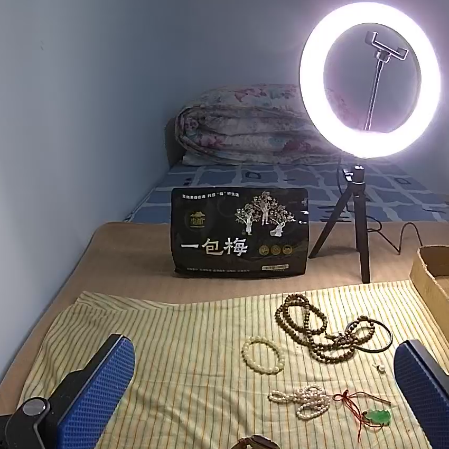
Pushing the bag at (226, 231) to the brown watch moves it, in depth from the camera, closer
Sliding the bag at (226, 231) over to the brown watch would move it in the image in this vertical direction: down.
